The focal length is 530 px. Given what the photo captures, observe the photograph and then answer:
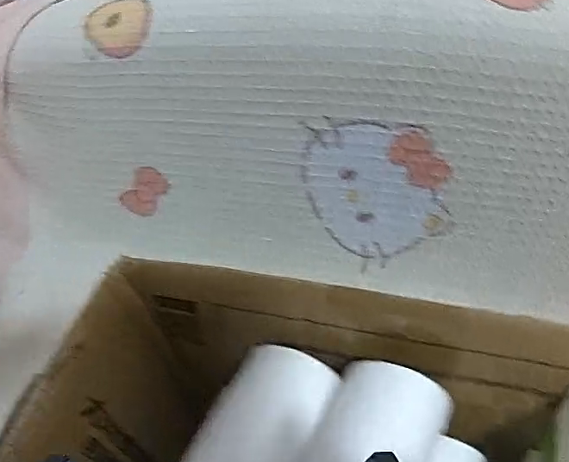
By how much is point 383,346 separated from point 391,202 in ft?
0.623

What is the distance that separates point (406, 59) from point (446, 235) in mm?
134

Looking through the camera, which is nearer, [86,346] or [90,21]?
[86,346]

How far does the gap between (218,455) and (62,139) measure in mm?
319

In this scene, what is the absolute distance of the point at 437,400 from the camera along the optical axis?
190 millimetres

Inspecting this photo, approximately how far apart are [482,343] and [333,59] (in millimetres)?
210

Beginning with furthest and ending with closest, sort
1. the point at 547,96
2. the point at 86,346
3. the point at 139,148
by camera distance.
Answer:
the point at 139,148 > the point at 547,96 > the point at 86,346

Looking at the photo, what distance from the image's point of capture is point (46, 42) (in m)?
0.355

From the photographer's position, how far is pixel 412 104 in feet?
1.079

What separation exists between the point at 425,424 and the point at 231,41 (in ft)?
0.890

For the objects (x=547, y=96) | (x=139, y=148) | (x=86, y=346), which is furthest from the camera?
(x=139, y=148)

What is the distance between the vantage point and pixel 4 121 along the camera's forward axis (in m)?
0.384

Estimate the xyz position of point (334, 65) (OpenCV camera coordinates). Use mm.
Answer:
(34, -107, 331)

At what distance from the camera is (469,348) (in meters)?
0.192

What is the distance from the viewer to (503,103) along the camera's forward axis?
12.20 inches

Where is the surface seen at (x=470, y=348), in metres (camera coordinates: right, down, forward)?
(0.072, 0.043, 0.192)

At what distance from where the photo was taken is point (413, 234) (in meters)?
0.388

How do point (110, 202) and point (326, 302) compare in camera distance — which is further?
point (110, 202)

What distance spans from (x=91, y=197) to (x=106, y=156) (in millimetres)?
47

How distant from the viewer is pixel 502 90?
1.002ft

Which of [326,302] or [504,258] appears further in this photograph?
[504,258]

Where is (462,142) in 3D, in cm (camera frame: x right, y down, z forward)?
(11.7, -6.1, 33.4)

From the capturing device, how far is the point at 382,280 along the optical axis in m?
0.421
